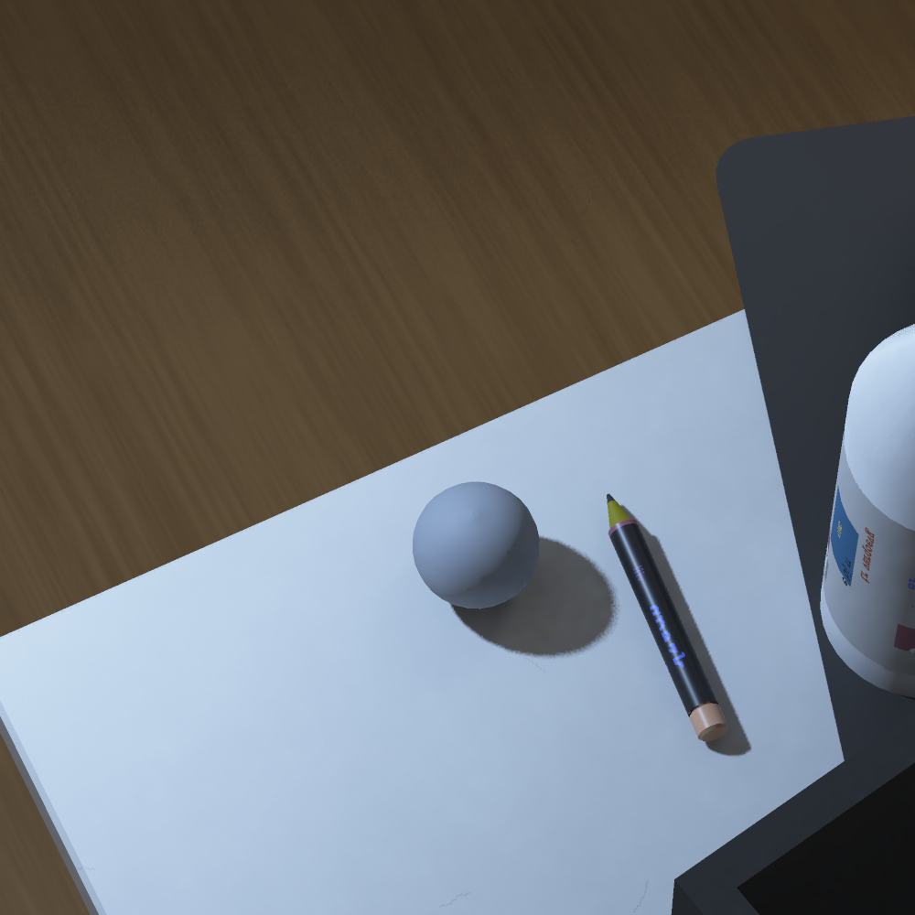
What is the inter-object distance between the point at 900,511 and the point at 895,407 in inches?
1.32

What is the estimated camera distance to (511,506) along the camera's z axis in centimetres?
122.9

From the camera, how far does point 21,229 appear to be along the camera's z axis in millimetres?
2219

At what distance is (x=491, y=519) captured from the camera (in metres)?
1.223

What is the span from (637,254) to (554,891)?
3.394 feet

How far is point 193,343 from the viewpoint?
2.180 m

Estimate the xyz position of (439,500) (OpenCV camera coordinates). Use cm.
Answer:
(-0.6, 1.3, 123.2)

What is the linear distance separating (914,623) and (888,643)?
0.74 inches

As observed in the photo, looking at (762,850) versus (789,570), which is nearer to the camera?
(762,850)

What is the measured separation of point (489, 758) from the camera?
4.020ft

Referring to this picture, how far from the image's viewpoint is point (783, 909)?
39.46 inches

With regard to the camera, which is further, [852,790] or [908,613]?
[908,613]

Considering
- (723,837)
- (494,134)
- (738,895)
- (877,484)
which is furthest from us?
(494,134)

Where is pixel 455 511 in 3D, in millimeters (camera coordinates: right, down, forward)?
(-1, 17, 1225)

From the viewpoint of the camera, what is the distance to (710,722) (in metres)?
1.220

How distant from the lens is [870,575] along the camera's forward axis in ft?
3.879

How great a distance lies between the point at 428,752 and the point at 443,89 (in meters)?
1.079

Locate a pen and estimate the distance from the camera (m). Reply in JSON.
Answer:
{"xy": [665, 624], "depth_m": 1.237}
